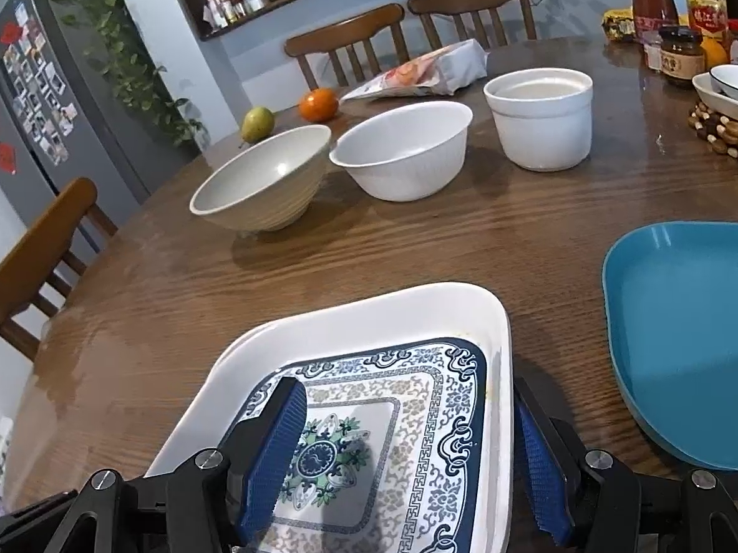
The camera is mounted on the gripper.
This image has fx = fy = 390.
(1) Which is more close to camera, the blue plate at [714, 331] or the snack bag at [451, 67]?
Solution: The closer one is the blue plate.
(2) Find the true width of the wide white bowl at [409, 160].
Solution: Around 0.086 m, I'd say.
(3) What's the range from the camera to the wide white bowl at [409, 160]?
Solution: About 0.240 m.
